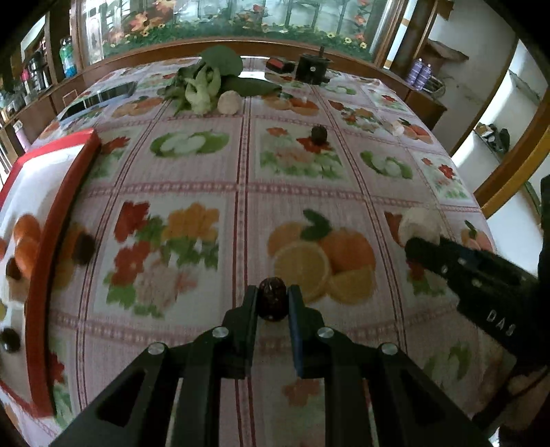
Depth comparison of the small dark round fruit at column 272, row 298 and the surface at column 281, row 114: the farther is the surface at column 281, row 114.
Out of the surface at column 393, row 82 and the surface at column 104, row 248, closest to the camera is the surface at column 104, row 248.
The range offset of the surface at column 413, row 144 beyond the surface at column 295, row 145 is 0.059 m.
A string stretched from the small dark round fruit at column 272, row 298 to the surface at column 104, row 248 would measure 0.134 m.
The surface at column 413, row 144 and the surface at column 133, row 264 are 0.405 m apart.
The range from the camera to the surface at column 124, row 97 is 0.244 m.
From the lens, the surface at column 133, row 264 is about 0.126 m away.
